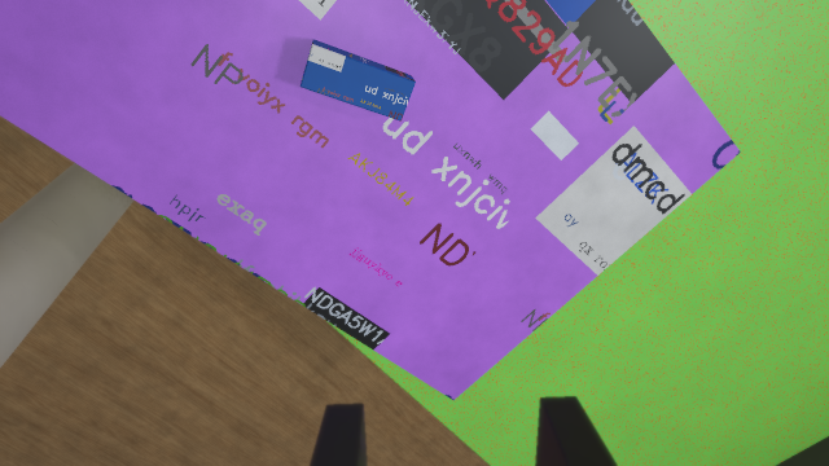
What left-right shift would put the TCP in line with the box at 356,80? Reply in plain English.
Answer:
Just about 4.0 centimetres left.
How far from the camera would you say the box at 356,80 is? Reply in plain English.
Answer:
Somewhere near 36.9 centimetres.
Exercise: find the lateral displacement from the fingertips to the spot at 590,258. Reply in plain English.
Answer:
Looks like 16.9 centimetres right.
Could you work out how far sideways the hand must move to line up with the spot at 281,280? Reply in plain English.
Answer:
11.5 centimetres left, approximately.
What is the remaining forward travel for the fingers to reach the spot at 281,280? Reply in plain English.
Answer:
Roughly 33.1 centimetres.
Move the jaws to point at the spot at 315,0: how far each way? Reply in plain English.
Answer:
About 6.8 centimetres left and 11.8 centimetres up.
How much more forward travel do the fingers need to be level with the spot at 315,0? Reply in plain English.
Answer:
Estimated 30.1 centimetres.
